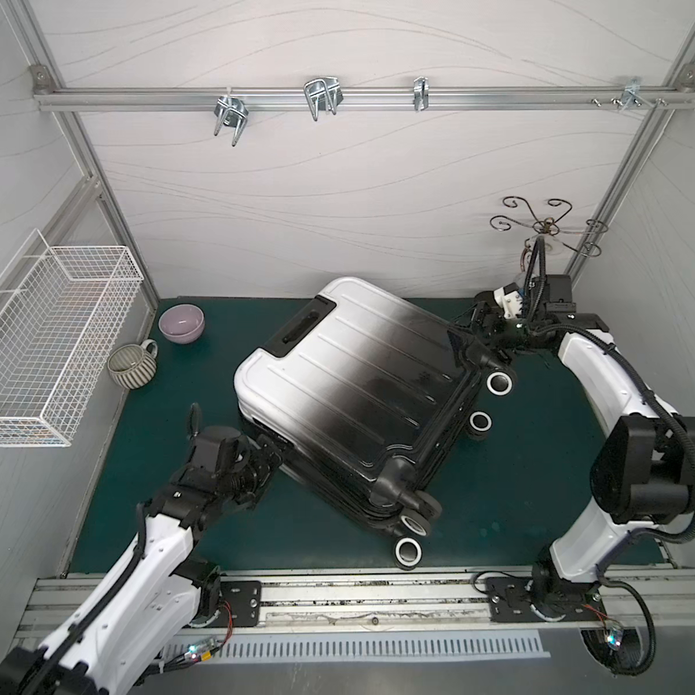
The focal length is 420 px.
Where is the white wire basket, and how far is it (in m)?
(22, 366), 0.696 m
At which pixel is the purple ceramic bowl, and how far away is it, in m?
(181, 323), 1.142 m
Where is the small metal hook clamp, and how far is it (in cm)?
(421, 99), 79.6 cm
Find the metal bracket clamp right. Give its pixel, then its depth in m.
(633, 94), 0.783 m
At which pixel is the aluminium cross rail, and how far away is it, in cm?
(45, 99), 78.4 cm
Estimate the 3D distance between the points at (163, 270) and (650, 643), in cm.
129.5
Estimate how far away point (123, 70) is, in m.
0.810
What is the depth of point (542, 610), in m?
0.715
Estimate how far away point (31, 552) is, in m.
0.756
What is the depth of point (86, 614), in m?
0.442
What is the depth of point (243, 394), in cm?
78.8
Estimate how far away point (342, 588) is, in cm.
77.6
